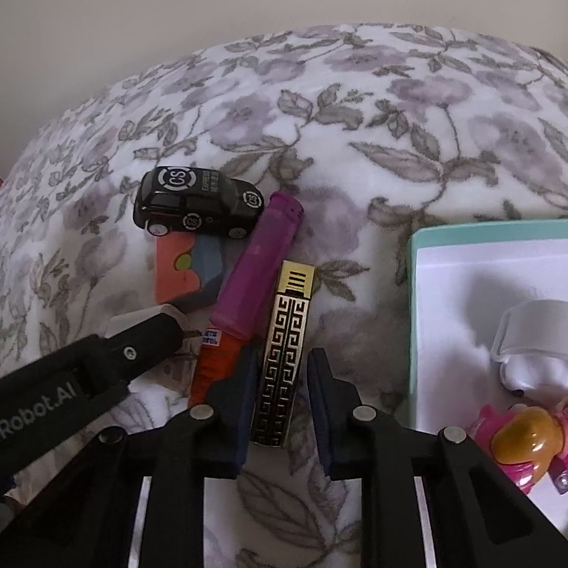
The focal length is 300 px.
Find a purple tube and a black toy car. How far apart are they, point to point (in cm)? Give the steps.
Purple tube: pixel (247, 291), depth ≈ 13.0 cm
Black toy car: pixel (176, 198), depth ≈ 14.0 cm
Difference across the image ≈ 5.9 cm
Depth difference = 14.0 − 13.0 = 1.0 cm
Straight-line distance = √(difference across the image² + depth difference²) = √(5.9² + 1.0²) = 6.0 cm
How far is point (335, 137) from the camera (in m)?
0.18
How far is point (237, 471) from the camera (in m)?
0.07
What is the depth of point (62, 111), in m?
0.50
